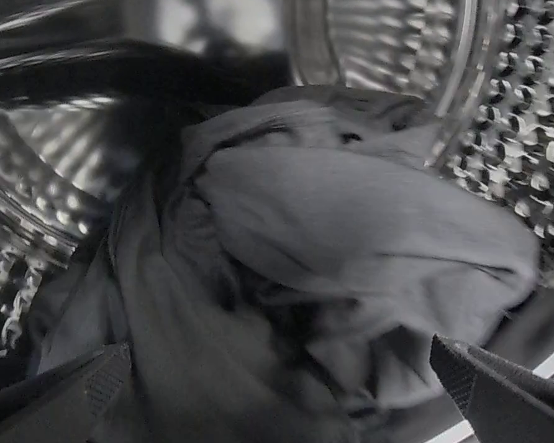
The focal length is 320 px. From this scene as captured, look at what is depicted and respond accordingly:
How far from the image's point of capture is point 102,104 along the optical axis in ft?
0.623

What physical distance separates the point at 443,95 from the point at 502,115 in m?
0.064

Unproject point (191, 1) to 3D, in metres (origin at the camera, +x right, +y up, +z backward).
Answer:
(-0.051, 0.130, -0.162)

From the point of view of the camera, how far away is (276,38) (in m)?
0.184

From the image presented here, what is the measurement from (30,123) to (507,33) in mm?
405

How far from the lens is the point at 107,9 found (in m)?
0.154

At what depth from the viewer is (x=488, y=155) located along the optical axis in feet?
0.884

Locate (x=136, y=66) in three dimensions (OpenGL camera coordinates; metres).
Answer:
(-0.089, 0.097, -0.178)

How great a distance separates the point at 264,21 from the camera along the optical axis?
0.577ft

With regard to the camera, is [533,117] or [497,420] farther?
[533,117]

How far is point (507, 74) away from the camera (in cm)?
24.1

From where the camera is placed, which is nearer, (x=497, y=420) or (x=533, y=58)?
(x=497, y=420)

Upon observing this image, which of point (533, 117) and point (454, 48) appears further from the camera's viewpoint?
point (454, 48)

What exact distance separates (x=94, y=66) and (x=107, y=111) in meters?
0.031

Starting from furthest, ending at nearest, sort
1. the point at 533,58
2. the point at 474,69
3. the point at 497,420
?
the point at 474,69, the point at 533,58, the point at 497,420

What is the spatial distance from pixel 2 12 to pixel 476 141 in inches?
15.86

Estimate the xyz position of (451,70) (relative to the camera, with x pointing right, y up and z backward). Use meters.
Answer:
(0.180, 0.150, -0.281)

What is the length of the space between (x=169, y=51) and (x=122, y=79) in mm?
37

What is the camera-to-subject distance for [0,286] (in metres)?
0.198

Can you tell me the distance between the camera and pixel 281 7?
0.565 ft

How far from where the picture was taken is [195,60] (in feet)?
0.600

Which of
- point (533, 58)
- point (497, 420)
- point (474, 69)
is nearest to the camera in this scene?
point (497, 420)

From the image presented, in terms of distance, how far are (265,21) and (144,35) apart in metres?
0.076
